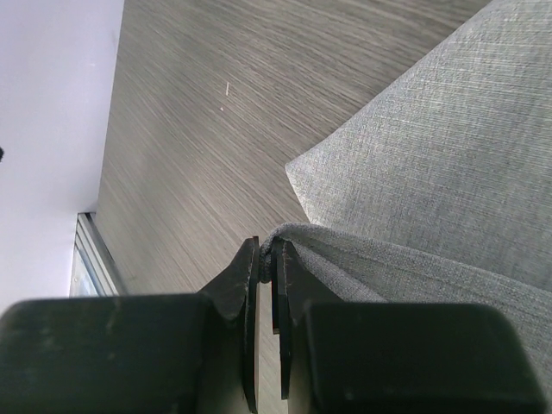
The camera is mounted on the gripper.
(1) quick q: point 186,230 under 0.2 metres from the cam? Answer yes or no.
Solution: No
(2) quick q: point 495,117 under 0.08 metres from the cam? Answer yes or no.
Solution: No
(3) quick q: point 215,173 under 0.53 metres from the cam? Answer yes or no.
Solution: Yes
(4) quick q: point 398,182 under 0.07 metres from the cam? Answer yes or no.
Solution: No
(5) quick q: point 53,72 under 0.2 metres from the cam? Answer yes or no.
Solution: No
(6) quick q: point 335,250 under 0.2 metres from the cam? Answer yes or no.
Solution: Yes
